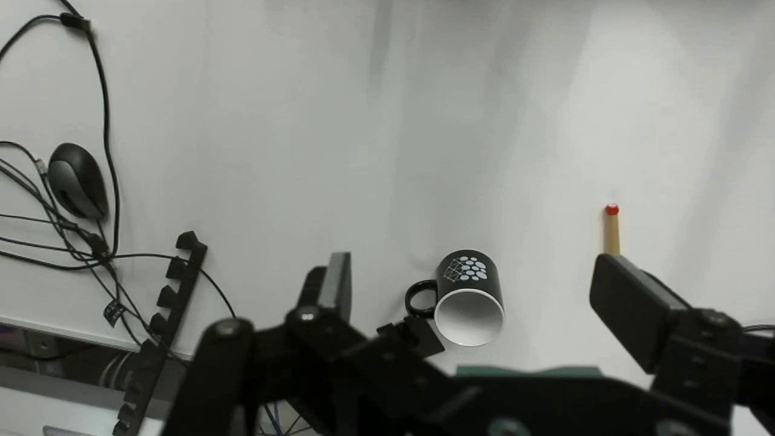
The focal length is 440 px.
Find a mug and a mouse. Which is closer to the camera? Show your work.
Mug: at (469, 273), depth ≈ 55.0 cm
Mouse: at (77, 181), depth ≈ 62.5 cm
Depths: 55.0 < 62.5
Answer: mug
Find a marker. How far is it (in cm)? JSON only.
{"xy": [613, 232], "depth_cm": 55.9}
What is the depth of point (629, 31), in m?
0.479
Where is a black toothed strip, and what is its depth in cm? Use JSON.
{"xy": [172, 309], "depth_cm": 72.4}
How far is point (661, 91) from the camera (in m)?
0.496
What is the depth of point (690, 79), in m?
0.488
